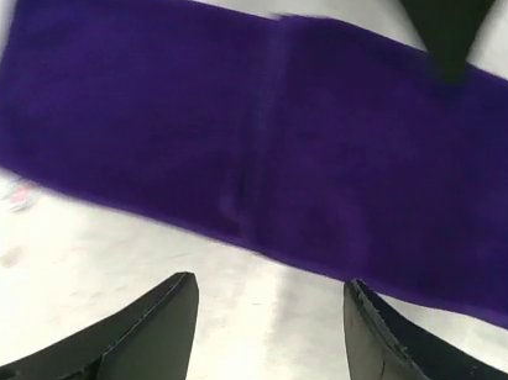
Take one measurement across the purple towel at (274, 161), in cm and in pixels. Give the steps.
True size ≈ 15.2 cm
Edges: (250, 248), (315, 19)
Size in the image = √((315 - 250)² + (248 - 19)²) = 238 px
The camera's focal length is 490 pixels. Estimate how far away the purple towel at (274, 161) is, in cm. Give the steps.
Depth = focal length × true size / size in the image = 490 × 15.2 / 238 = 31.3 cm
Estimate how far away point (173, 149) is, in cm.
31.2
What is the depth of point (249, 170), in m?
0.308
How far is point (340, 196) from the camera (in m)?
0.303
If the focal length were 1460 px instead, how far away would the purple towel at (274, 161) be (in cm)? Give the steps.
Depth = focal length × true size / size in the image = 1460 × 15.2 / 238 = 93.2 cm
